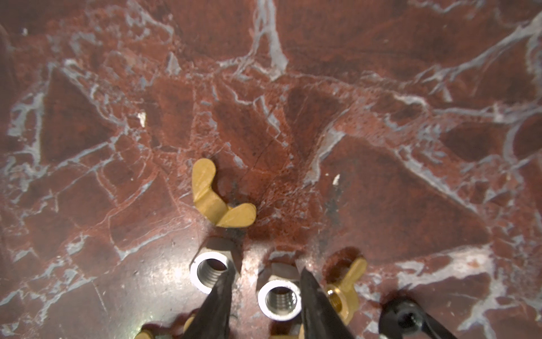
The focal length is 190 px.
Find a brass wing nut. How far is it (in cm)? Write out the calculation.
Pixel: (226, 217)
Endpoints: (192, 172), (244, 227)
Span in pixels = √((244 − 192)² + (227 − 172)²) = 76 px
Real span ≈ 3.6 cm
Depth = focal length × real span ÷ span in pixels = 190 × 3.6 ÷ 76 = 9.0 cm
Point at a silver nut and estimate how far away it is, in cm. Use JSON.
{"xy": [217, 257], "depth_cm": 9.6}
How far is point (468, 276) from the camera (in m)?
0.106
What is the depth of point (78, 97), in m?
0.095
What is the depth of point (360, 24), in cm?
8.4
